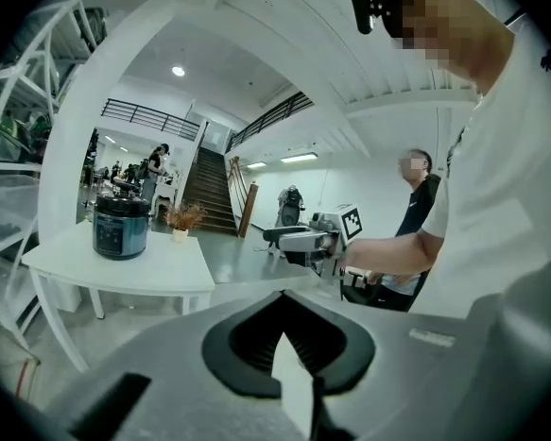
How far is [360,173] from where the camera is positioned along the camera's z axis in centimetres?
271.0

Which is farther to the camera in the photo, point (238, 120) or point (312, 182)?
point (238, 120)

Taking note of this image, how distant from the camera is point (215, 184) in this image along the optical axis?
4256 millimetres

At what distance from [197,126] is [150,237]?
6.341 metres

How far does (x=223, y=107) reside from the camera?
4861mm

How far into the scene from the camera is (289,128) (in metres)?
2.831

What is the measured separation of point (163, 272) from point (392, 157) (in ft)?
11.668

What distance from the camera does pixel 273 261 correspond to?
100.53 inches

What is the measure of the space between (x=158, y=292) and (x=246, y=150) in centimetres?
494.4

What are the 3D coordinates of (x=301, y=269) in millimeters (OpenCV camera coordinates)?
(462, 891, 2472)

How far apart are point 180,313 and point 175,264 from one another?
89.4 centimetres

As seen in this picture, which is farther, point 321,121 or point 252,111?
point 252,111

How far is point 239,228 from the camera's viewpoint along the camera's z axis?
3475 mm

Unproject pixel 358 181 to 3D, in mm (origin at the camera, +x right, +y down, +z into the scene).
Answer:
(1759, -830, 2721)

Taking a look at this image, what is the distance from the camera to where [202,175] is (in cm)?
409.9

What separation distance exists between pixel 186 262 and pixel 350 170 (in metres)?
3.381

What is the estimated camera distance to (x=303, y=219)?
143.92 inches

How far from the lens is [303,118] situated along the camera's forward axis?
2370 millimetres

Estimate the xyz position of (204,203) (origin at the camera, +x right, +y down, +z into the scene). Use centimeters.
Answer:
(-187.1, -45.5, 353.0)

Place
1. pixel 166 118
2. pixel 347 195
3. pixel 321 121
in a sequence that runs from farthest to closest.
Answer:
pixel 166 118
pixel 347 195
pixel 321 121

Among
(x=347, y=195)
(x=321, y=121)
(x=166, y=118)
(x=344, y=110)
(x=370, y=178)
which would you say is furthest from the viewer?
(x=166, y=118)

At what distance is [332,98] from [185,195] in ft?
9.619

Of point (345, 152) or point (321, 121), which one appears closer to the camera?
point (321, 121)
